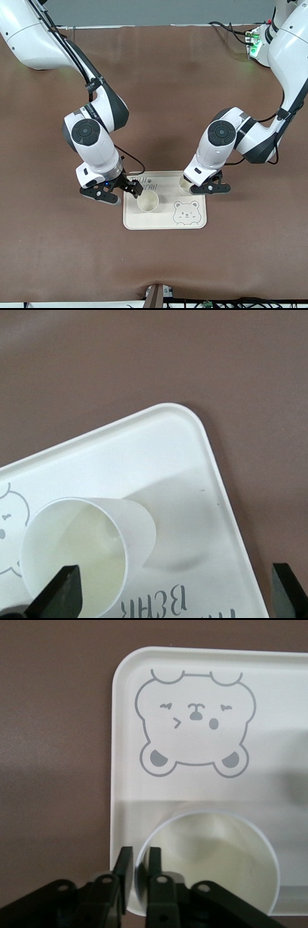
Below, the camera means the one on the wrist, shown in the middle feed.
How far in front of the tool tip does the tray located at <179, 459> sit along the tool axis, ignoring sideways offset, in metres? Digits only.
0.114
